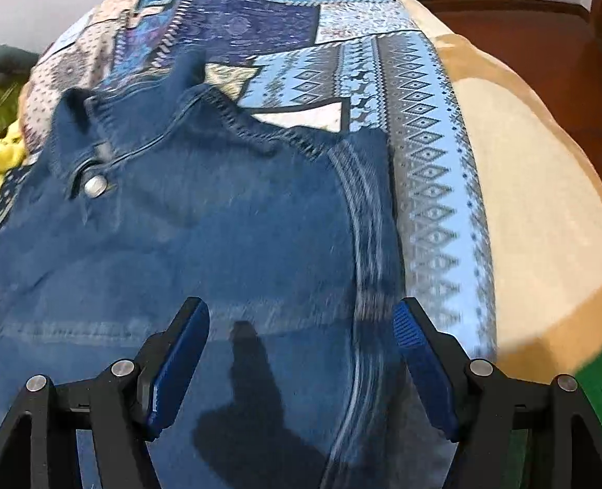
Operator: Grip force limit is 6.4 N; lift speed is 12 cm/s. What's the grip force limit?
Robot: The grip force limit is 6.4 N.
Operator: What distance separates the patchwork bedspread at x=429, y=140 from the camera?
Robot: 0.187 metres
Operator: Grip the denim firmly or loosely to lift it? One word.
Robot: Firmly
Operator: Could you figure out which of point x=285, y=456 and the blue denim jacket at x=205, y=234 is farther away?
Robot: The blue denim jacket at x=205, y=234
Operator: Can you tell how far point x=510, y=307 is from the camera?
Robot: 0.128 metres
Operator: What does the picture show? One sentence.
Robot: A gripper is held over a blue denim garment with a metal button, lying on a patterned patchwork cover.
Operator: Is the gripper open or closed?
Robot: The gripper is open.
